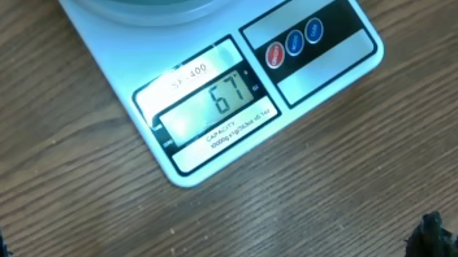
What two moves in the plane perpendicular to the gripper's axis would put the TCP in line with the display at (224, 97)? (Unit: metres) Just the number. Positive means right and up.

0.007, -0.036

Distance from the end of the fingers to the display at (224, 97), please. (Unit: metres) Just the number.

0.149

